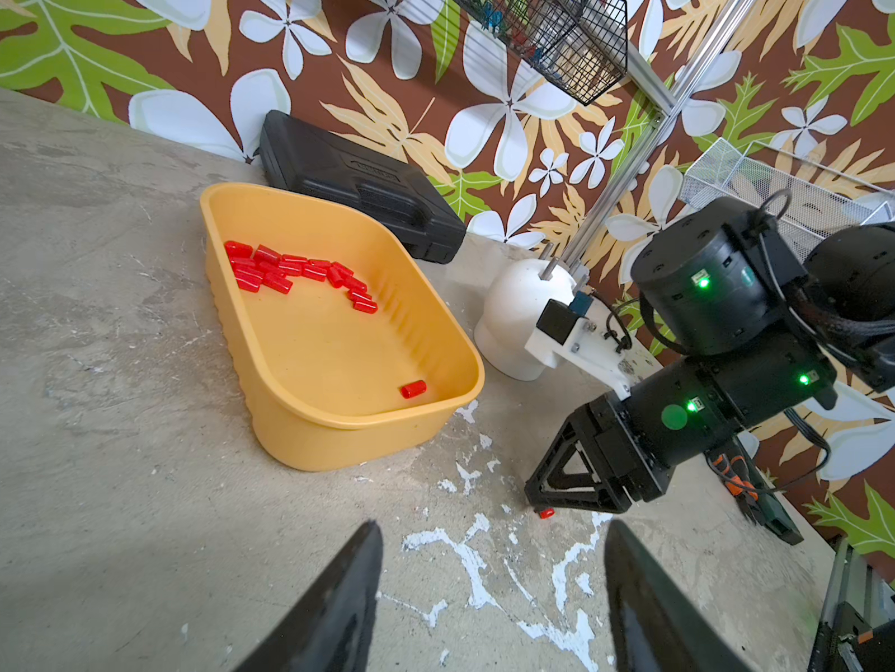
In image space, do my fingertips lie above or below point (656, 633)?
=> above
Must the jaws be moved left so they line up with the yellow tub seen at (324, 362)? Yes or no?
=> yes
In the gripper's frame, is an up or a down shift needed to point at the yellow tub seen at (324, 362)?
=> down
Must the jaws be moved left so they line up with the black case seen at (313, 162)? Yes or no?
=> yes
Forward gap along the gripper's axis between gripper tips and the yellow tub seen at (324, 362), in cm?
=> about 19.8 centimetres
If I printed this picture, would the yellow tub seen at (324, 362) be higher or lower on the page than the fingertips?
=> higher
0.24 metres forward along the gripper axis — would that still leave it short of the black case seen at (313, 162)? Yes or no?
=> yes
